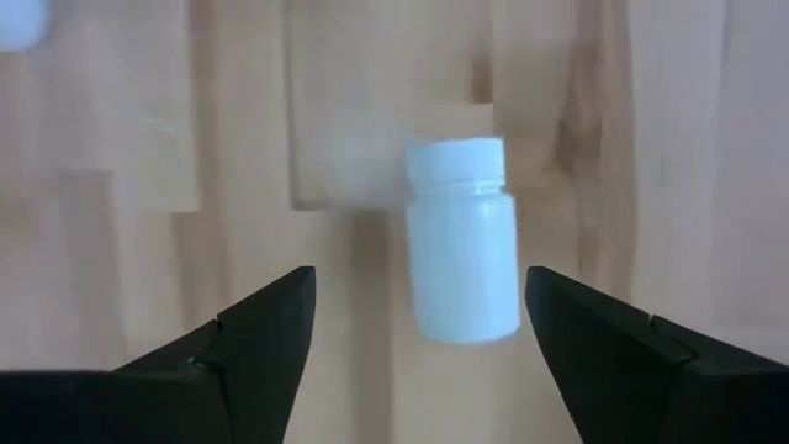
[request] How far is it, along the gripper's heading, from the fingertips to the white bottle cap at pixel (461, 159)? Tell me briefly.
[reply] 3.5cm forward.
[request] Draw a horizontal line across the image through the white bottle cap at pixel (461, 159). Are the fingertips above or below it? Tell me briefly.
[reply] In the image, the fingertips are below the white bottle cap at pixel (461, 159).
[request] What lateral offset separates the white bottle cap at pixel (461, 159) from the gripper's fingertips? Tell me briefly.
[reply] Best guess: 1.2cm right.
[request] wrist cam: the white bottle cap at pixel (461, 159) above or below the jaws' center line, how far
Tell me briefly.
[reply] Target offset 2.8cm up.
